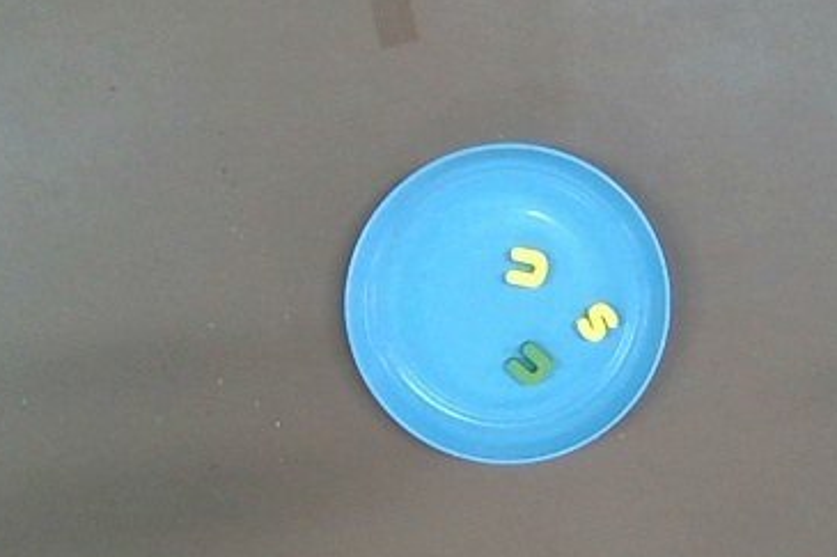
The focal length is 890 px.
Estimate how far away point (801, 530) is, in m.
0.594
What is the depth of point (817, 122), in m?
0.554
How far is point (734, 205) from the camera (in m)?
0.560
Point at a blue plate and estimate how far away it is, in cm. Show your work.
Pixel: (485, 363)
Endpoints: (345, 304), (668, 304)
Apparent size = 668 - 345 = 323 px
True size ≈ 19.8 cm
Distance from the camera = focal length * true size / apparent size = 890 * 19.8 / 323 = 54.6 cm
